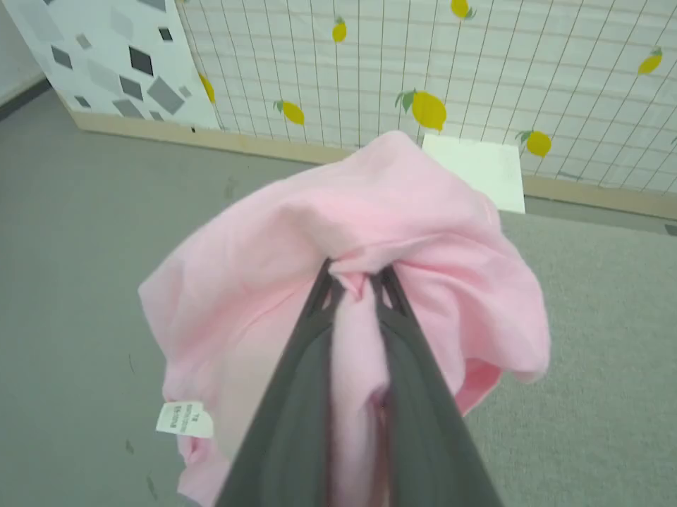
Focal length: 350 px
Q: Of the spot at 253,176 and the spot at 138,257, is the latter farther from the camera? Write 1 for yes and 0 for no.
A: 0
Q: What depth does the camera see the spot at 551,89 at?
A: Close to 25 inches.
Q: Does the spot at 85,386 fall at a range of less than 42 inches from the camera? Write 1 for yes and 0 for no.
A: 1
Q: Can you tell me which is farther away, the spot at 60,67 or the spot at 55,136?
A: The spot at 55,136 sits farther back.
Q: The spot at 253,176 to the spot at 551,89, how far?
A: That's roughly 27 inches.
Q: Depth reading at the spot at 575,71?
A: Depth: 23 inches.
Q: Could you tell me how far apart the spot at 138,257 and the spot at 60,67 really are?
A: Approximately 24 inches.
